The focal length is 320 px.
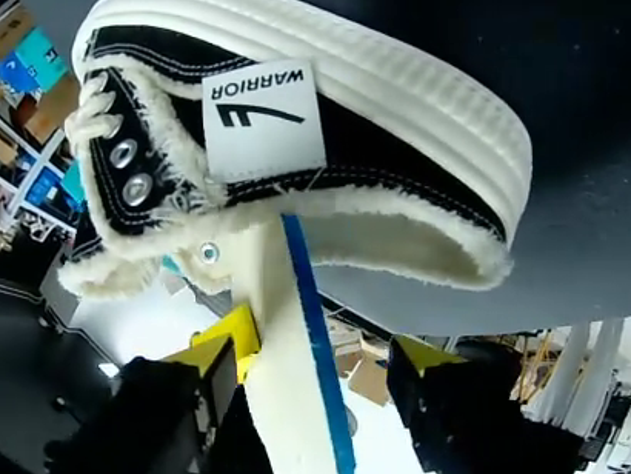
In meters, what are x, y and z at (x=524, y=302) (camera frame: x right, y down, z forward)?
(0.163, 0.054, 0.212)

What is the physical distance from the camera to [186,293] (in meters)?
3.211

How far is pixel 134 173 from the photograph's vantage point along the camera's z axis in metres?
0.094

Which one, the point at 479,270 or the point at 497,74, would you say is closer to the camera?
the point at 497,74

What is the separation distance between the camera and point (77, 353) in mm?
2680

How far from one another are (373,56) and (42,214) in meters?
3.357

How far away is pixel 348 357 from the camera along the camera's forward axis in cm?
170.0

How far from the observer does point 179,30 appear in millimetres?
97

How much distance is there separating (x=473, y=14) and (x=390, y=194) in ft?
0.195

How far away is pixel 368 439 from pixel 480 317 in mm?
3347

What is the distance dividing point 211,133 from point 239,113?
1.0 cm

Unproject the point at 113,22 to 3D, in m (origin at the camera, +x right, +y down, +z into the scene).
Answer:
(-0.095, -0.099, 0.105)

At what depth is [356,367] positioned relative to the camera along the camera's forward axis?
1697 millimetres

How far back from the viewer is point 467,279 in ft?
0.384

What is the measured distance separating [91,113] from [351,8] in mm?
114

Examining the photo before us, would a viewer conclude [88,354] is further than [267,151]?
Yes

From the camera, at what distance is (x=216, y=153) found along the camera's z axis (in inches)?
3.56

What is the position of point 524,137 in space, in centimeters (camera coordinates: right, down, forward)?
(7.4, -3.3, 9.3)

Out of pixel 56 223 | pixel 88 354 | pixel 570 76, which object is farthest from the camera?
pixel 88 354

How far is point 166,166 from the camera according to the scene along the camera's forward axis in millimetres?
92

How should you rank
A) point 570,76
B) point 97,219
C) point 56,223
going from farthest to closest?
point 56,223
point 97,219
point 570,76

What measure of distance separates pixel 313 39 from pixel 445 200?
0.067 m

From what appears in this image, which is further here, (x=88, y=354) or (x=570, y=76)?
(x=88, y=354)
